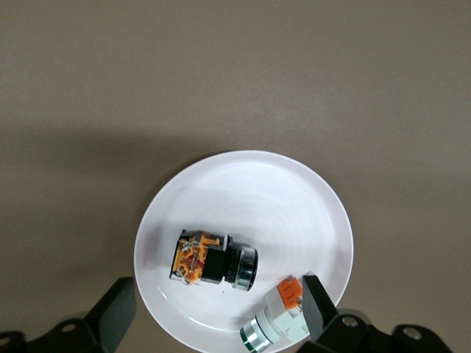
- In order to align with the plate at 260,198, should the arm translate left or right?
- Confirmed: right.
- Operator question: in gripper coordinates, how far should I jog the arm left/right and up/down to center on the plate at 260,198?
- Shift 1.3 in right and 1.3 in up.
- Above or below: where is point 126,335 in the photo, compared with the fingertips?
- Point 126,335 appears below the fingertips in the photo.
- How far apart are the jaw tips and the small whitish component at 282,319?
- roughly 3.8 in
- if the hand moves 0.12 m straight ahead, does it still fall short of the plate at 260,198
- No
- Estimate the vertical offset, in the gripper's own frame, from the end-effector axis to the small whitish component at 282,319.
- Move the gripper 2.5 in down.
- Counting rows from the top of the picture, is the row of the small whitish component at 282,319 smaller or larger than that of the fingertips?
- The row number is larger for the small whitish component at 282,319.
